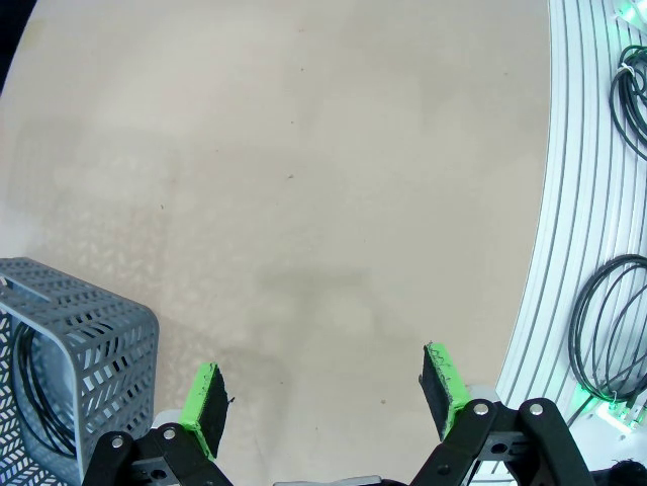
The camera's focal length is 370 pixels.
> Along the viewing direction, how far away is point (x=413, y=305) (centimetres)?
Close to 28.1 centimetres.
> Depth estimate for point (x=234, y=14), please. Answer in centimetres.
I'd say 27.3 centimetres.
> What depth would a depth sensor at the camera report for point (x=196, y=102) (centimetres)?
27.9 centimetres or so.
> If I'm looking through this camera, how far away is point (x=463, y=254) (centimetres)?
The depth is 27.7 centimetres.
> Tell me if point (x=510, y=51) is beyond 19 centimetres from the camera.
yes
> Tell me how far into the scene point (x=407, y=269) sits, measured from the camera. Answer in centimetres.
The depth is 28.0 centimetres.
